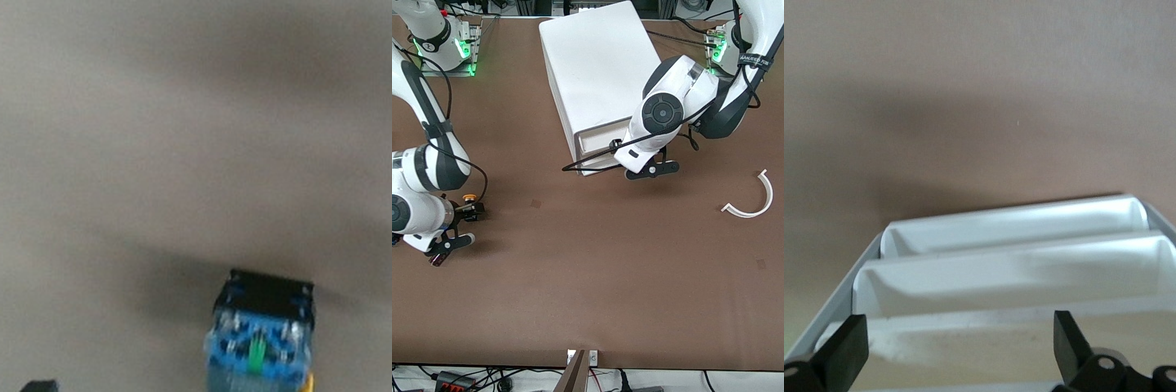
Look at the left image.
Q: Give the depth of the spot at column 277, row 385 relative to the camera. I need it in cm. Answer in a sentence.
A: The distance from the camera to the spot at column 277, row 385 is 20 centimeters.
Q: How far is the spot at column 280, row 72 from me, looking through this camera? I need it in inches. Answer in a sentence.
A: The depth of the spot at column 280, row 72 is 8 inches.
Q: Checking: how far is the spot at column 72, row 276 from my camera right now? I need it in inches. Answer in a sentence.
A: In camera coordinates, the spot at column 72, row 276 has a depth of 10 inches.
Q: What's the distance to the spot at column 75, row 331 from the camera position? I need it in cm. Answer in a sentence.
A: The z-distance from the camera to the spot at column 75, row 331 is 25 centimeters.
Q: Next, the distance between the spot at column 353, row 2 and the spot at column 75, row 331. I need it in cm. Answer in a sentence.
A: The distance of the spot at column 353, row 2 from the spot at column 75, row 331 is about 17 centimeters.
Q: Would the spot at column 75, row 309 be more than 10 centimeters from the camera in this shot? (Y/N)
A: Y
